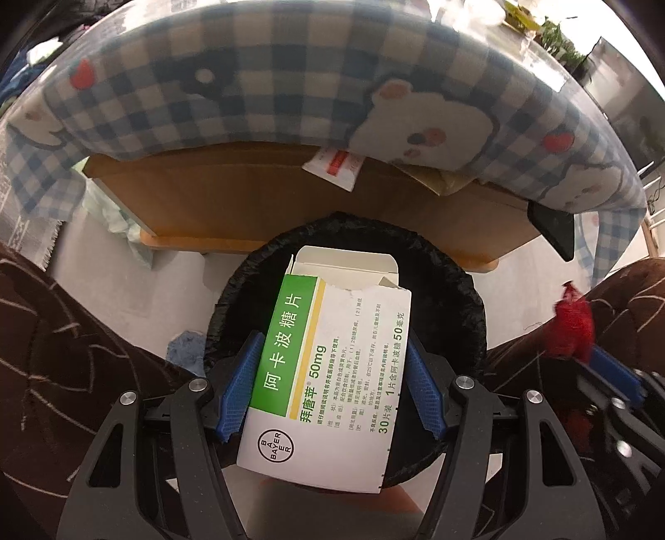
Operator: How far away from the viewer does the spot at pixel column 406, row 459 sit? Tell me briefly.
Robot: 20.5 cm, roughly.
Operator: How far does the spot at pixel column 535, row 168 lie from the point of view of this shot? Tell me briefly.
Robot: 11.8 cm from the camera.
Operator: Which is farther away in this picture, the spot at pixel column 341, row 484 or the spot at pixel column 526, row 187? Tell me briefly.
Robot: The spot at pixel column 526, row 187, by depth.
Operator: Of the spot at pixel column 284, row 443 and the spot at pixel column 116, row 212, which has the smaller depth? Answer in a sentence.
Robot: The spot at pixel column 284, row 443 is closest.
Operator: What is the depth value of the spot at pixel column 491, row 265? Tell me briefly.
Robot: 37.0 cm, roughly.
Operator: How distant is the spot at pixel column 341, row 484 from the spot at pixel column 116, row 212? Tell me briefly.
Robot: Around 58.3 cm.
